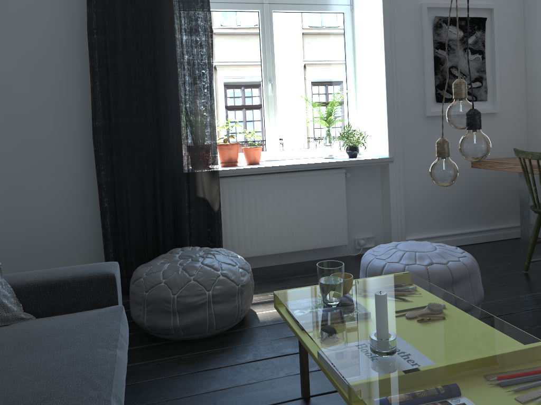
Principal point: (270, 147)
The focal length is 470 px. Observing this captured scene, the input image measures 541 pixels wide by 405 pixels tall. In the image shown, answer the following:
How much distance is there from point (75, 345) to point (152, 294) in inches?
32.8

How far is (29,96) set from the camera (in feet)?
9.69

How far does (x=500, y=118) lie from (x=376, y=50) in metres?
1.23

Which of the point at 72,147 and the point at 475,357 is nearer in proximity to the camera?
the point at 72,147

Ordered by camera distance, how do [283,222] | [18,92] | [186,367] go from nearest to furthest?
[186,367] → [18,92] → [283,222]

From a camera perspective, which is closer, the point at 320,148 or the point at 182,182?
the point at 182,182

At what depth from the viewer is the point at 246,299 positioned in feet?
8.08

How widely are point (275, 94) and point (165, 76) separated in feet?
3.61

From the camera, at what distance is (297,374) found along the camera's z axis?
196 centimetres

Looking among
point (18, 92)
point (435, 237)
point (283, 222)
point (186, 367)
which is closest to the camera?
point (186, 367)

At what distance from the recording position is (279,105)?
3.90m

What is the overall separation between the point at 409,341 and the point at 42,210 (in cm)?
782

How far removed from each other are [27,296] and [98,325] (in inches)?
14.9

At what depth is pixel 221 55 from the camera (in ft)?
12.3

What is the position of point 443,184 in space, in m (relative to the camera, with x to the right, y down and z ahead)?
(0.46, 0.10, 1.24)

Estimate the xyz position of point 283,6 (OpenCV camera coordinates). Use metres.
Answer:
(0.11, -1.17, 3.87)

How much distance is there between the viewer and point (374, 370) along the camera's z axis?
9.31m

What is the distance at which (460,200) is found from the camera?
3.82 m

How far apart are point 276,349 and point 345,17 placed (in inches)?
112

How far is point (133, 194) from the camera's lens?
2991mm

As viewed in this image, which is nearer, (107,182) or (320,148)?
(107,182)

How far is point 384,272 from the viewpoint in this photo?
2246 mm

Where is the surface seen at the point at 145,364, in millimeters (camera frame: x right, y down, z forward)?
(-566, 987, 2107)
